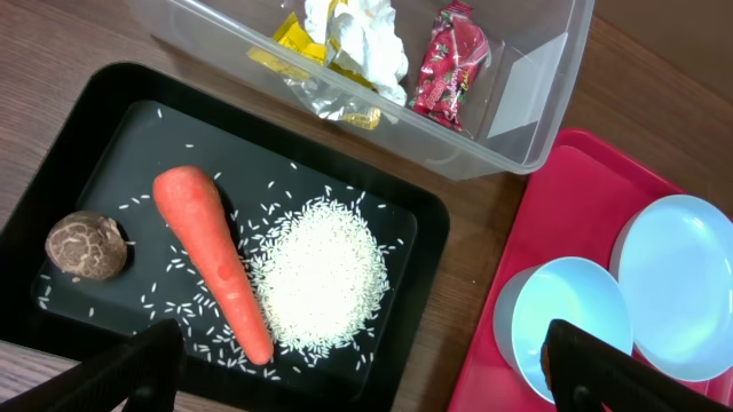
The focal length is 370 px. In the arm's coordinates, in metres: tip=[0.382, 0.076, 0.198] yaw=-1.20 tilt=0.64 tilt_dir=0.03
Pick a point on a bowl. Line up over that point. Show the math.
Bowl: at (564, 290)
Where the gripper would land: (301, 285)
Gap right in the image: about 0.243 m
Gap up in the image: about -0.005 m
Image right, in the arm's axes = (cos(yaw), sin(yaw)) = (cos(-1.20), sin(-1.20)) = (0.362, -0.932)
Image up, in the arm's axes = (-sin(yaw), cos(yaw)) = (0.932, 0.362)
Move = gap right * image right + gap up * image up = 0.243 * (0.362, -0.932) + (-0.005) * (0.932, 0.362) = (0.083, -0.228) m
New position = tip + move = (0.382, 0.076) + (0.083, -0.228) = (0.465, -0.152) m
Distance to move = sqrt(0.083^2 + (-0.228)^2) = 0.243 m
Lined up before moving (within 0.02 m)? 0.243 >= 0.02, so no
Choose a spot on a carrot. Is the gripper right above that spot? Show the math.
Carrot: at (184, 189)
Where the gripper would land: (301, 285)
Gap right in the image: about -0.081 m
Gap up in the image: about 0.065 m
Image right, in the arm's axes = (cos(yaw), sin(yaw)) = (cos(-1.20), sin(-1.20)) = (0.362, -0.932)
Image up, in the arm's axes = (-sin(yaw), cos(yaw)) = (0.932, 0.362)
Move = gap right * image right + gap up * image up = -0.081 * (0.362, -0.932) + 0.065 * (0.932, 0.362) = (0.031, 0.099) m
New position = tip + move = (0.382, 0.076) + (0.031, 0.099) = (0.413, 0.175) m
Distance to move = sqrt(0.031^2 + 0.099^2) = 0.104 m
Lined up (within 0.02 m)? 0.104 >= 0.02, so no
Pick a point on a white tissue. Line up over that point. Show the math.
White tissue: at (370, 55)
Where the gripper would land: (301, 285)
Gap right in the image: about 0.043 m
Gap up in the image: about 0.176 m
Image right, in the arm's axes = (cos(yaw), sin(yaw)) = (cos(-1.20), sin(-1.20)) = (0.362, -0.932)
Image up, in the arm's axes = (-sin(yaw), cos(yaw)) = (0.932, 0.362)
Move = gap right * image right + gap up * image up = 0.043 * (0.362, -0.932) + 0.176 * (0.932, 0.362) = (0.180, 0.024) m
New position = tip + move = (0.382, 0.076) + (0.180, 0.024) = (0.562, 0.100) m
Distance to move = sqrt(0.180^2 + 0.024^2) = 0.182 m
Lined up before moving (within 0.02 m)? 0.182 >= 0.02, so no
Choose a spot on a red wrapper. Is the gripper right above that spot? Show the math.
Red wrapper: at (456, 53)
Where the gripper would land: (301, 285)
Gap right in the image: about 0.122 m
Gap up in the image: about 0.198 m
Image right, in the arm's axes = (cos(yaw), sin(yaw)) = (cos(-1.20), sin(-1.20)) = (0.362, -0.932)
Image up, in the arm's axes = (-sin(yaw), cos(yaw)) = (0.932, 0.362)
Move = gap right * image right + gap up * image up = 0.122 * (0.362, -0.932) + 0.198 * (0.932, 0.362) = (0.229, -0.042) m
New position = tip + move = (0.382, 0.076) + (0.229, -0.042) = (0.611, 0.034) m
Distance to move = sqrt(0.229^2 + (-0.042)^2) = 0.233 m
Lined up (within 0.02 m)? 0.233 >= 0.02, so no
